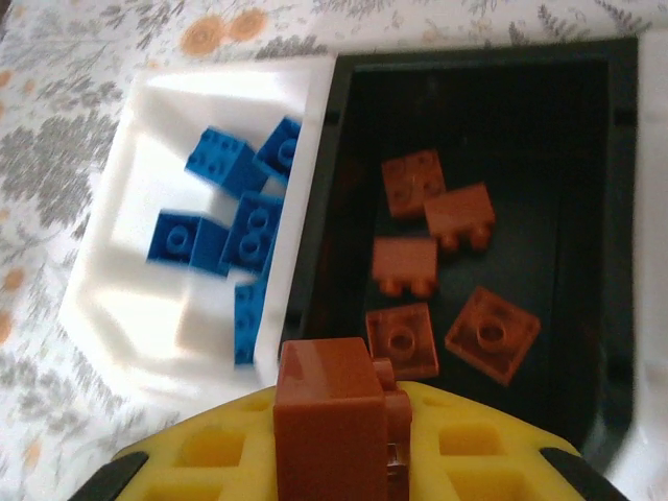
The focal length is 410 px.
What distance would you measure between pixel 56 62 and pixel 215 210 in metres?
0.259

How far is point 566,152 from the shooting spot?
21.2 cm

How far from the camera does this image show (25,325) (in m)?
0.312

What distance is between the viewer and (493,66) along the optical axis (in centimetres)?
16.6

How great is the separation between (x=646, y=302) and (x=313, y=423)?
12.0 cm

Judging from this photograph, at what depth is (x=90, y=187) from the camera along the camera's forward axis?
1.077 ft

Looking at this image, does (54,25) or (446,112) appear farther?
(54,25)

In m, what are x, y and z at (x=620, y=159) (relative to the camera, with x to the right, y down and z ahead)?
(0.099, -0.032, 0.141)

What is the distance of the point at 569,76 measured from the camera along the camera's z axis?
0.161 metres

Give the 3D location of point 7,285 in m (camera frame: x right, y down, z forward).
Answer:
(-0.268, 0.029, 0.328)

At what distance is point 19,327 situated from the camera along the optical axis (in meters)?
0.314

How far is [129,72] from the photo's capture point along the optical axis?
1.145 feet

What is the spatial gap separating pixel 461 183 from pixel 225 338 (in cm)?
17.1

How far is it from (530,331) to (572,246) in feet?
0.139

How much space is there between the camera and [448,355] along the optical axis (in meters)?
0.212

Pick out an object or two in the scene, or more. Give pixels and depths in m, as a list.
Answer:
- orange-brown lego (330, 413): 0.068 m
- black tray (583, 209): 0.164 m

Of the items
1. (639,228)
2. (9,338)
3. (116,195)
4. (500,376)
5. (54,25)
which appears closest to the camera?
(639,228)

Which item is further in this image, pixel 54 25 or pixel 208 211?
pixel 54 25
